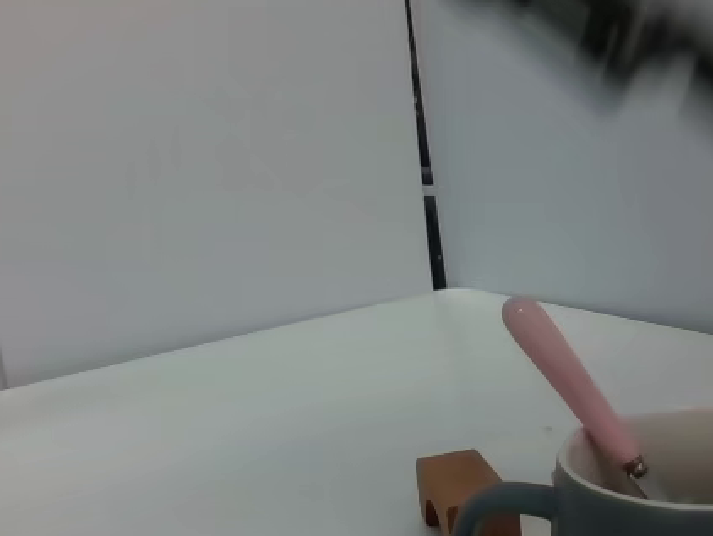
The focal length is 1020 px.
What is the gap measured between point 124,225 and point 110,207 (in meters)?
0.019

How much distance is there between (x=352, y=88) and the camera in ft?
3.022

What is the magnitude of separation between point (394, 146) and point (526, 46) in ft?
0.543

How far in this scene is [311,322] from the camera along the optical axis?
0.915m

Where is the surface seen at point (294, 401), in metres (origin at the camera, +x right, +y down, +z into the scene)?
(-0.042, 0.090, 0.686)

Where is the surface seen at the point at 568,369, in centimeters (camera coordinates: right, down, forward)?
(6.1, 2.9, 29.8)

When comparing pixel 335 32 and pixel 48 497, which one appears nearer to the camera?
pixel 48 497

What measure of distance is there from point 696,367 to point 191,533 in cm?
34.3

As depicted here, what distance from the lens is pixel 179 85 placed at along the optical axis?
85.3 cm

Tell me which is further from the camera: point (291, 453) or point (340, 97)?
point (340, 97)

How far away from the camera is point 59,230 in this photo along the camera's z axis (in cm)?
82.5

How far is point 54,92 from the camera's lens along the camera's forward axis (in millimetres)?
811

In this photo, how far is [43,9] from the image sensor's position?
0.801m

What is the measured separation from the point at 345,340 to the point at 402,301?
0.134 m

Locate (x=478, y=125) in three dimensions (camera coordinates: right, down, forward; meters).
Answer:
(0.107, -0.124, 0.905)

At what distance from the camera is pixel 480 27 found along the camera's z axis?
87.7 centimetres

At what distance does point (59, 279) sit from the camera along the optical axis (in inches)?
32.67

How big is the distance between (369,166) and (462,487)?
55.0 centimetres

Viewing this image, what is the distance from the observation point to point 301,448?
0.588 m
